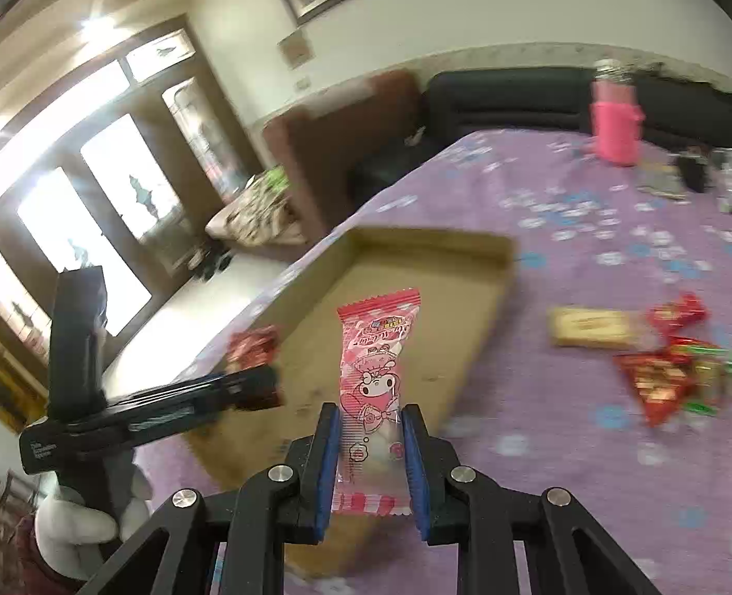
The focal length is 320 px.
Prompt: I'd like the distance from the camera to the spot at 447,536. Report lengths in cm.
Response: 5.7 centimeters

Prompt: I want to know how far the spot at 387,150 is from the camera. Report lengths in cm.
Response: 146.6 centimeters

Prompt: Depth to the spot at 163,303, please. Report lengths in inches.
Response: 103.4 inches

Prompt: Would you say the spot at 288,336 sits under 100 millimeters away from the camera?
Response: no

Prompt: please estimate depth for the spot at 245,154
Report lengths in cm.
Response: 292.7 centimeters

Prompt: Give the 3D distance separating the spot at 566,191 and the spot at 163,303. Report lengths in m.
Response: 3.176 meters

